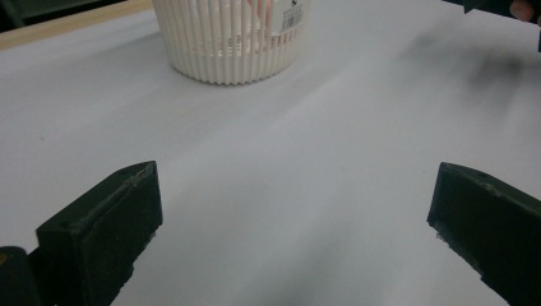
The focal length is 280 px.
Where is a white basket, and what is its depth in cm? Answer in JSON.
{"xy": [226, 50], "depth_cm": 22.8}
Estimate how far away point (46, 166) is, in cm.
18.8
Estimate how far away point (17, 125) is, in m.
0.212
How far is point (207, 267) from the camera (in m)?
0.151
